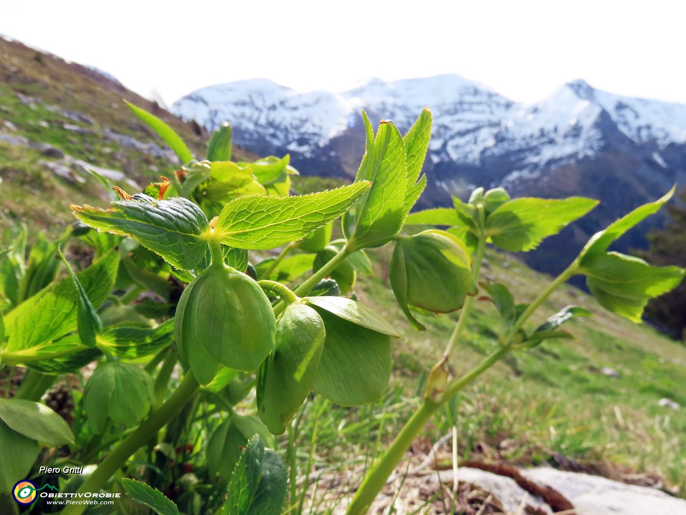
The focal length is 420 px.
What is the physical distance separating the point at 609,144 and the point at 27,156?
48.0 m

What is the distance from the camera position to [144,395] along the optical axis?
1.14 ft

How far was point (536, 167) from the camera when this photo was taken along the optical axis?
4466 centimetres

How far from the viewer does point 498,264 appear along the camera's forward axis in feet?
44.9

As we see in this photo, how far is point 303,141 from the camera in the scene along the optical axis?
154 feet

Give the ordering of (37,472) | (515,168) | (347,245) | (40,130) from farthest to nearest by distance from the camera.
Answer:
(515,168) > (40,130) > (37,472) > (347,245)

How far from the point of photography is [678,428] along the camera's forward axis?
2664mm

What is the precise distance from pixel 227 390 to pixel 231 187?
222 millimetres

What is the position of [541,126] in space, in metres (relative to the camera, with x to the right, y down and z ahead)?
(24.28, -16.06, 51.91)

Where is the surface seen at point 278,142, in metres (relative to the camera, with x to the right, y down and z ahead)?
(-7.51, -13.39, 49.38)

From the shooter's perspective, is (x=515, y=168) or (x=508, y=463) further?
(x=515, y=168)

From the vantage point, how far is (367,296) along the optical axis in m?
4.28

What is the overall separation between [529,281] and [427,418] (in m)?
12.8

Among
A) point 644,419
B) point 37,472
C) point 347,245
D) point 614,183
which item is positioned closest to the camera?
point 347,245

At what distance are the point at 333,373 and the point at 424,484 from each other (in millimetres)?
623

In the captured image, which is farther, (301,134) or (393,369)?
(301,134)

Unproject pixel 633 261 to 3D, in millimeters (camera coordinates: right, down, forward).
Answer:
(336, 5, 490)

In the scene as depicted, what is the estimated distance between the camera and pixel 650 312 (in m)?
14.5

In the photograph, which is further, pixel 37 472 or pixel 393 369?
pixel 393 369

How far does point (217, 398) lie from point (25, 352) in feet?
0.58

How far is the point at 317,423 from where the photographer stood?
62 cm

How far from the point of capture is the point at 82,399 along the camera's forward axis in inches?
24.6

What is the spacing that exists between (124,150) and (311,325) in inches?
309
